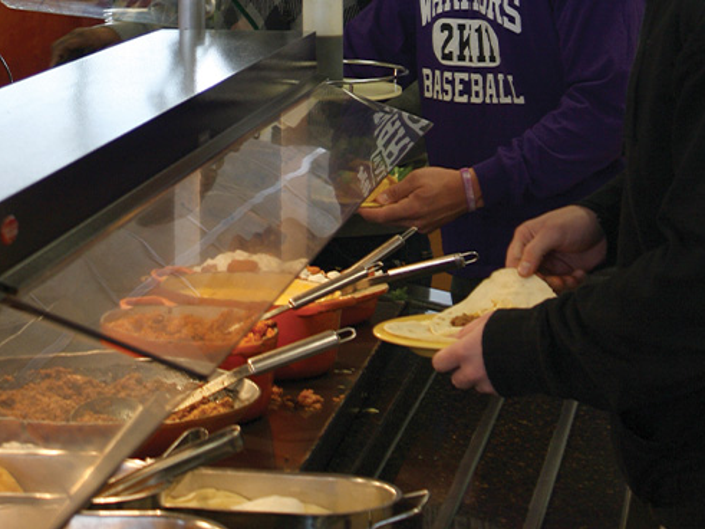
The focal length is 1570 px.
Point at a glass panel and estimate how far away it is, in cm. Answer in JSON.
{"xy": [229, 232], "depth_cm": 171.4}
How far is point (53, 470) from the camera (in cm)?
143.0
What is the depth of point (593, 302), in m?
1.669
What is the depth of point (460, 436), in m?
2.299
